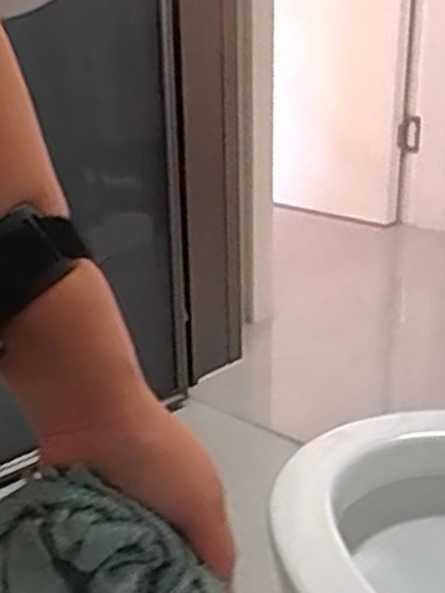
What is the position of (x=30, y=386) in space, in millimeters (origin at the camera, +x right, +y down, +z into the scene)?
(-86, 40, 361)

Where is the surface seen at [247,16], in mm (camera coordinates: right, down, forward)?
(44, -536, 1637)

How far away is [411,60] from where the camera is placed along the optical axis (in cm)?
265.5

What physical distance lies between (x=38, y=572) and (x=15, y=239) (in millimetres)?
140

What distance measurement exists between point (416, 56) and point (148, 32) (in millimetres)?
1506

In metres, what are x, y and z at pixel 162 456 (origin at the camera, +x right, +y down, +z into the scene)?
(-0.026, 0.069, 0.353)

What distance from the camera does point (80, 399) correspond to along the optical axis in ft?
1.16

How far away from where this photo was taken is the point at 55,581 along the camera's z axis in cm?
32.9

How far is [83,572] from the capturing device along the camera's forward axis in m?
0.33

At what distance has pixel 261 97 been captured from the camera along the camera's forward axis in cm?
174.3

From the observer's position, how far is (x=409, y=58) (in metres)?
2.66

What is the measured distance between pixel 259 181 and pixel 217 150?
0.28 metres

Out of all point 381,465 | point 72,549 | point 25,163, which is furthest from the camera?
point 381,465

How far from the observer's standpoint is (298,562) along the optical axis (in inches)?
18.69

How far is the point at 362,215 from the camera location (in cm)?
278.8

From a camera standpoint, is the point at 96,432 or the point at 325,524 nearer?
the point at 96,432

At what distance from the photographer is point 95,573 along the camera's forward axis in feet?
1.09

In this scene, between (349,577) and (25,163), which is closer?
(25,163)

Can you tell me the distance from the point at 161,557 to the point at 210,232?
4.055 ft

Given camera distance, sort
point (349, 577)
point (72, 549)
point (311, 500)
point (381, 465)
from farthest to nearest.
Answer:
point (381, 465)
point (311, 500)
point (349, 577)
point (72, 549)

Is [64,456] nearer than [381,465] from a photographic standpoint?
Yes

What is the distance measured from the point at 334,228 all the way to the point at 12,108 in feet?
8.19

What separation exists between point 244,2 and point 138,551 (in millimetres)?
1455
